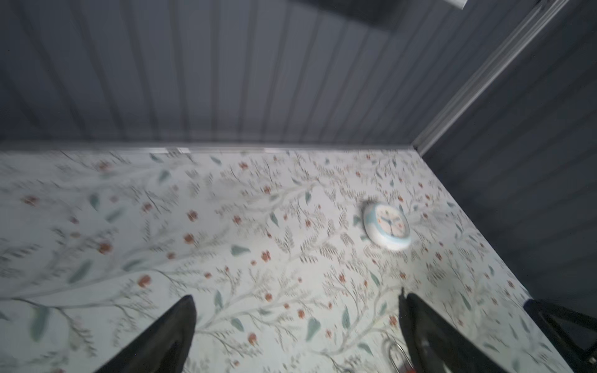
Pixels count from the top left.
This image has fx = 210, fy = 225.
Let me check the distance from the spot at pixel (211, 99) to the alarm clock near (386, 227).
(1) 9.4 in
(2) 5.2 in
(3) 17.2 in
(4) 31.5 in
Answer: 3
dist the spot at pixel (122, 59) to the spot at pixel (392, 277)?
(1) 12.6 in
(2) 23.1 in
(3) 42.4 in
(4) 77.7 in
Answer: 2
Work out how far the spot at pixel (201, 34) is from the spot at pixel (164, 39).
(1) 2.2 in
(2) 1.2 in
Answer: 1
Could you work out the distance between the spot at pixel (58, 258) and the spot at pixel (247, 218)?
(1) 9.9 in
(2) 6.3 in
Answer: 1
